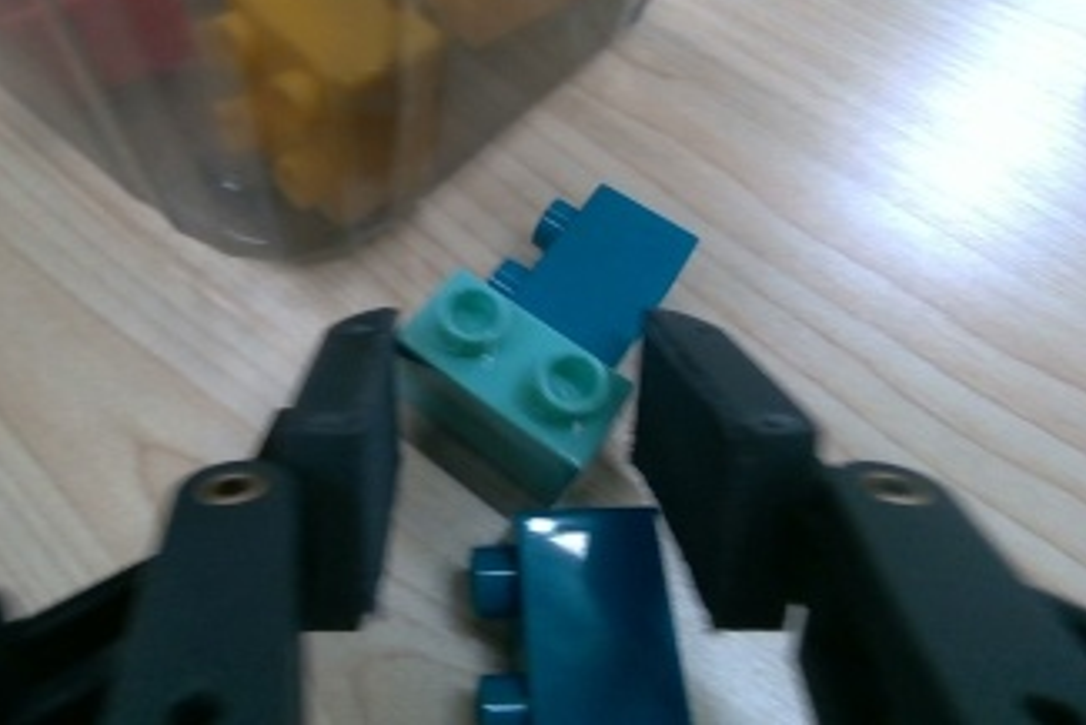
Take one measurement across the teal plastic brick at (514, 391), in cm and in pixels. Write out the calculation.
True size: about 2.7 cm
Endpoints: (413, 319), (595, 450)
Size in the image = sqrt((595 - 413)^2 + (450 - 319)^2) = 224 px
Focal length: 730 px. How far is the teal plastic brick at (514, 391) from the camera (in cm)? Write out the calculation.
Depth = focal length * true size / size in the image = 730 * 2.7 / 224 = 8.8 cm
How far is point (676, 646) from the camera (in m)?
0.077
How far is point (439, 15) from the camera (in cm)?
9.6
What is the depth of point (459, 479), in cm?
11.2
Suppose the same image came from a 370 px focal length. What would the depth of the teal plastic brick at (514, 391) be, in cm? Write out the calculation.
Depth = focal length * true size / size in the image = 370 * 2.7 / 224 = 4.5 cm
